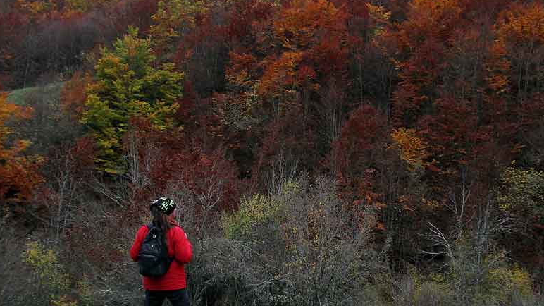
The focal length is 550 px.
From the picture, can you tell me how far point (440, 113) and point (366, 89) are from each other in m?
7.16

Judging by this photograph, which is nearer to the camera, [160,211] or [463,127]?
[160,211]

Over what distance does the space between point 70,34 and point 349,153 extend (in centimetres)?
4220

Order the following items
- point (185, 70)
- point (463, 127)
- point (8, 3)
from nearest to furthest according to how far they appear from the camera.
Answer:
1. point (463, 127)
2. point (185, 70)
3. point (8, 3)

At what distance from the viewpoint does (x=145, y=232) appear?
6.49 meters

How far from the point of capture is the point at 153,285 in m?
6.43

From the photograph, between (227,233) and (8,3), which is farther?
(8,3)

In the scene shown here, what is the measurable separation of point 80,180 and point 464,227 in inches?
707

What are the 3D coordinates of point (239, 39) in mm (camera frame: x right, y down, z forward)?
(-2452, -8740, 42557)

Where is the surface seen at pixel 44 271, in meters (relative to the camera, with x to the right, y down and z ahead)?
(-6.19, 3.21, 15.67)

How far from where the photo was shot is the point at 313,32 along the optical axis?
3969 cm

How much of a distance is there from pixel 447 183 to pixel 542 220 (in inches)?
216

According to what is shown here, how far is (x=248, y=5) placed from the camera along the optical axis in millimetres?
46121

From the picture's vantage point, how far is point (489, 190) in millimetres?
27292

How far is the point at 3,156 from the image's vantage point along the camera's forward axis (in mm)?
32065

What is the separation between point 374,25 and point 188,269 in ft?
110

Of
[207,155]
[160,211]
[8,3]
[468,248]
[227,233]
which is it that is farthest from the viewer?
[8,3]

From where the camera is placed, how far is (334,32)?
39938 mm

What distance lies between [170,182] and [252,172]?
493 inches

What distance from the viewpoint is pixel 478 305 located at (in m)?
12.3

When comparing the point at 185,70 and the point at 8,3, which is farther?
the point at 8,3

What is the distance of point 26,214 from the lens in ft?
99.8

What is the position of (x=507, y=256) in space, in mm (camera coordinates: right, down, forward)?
(9814, 4323, 22750)
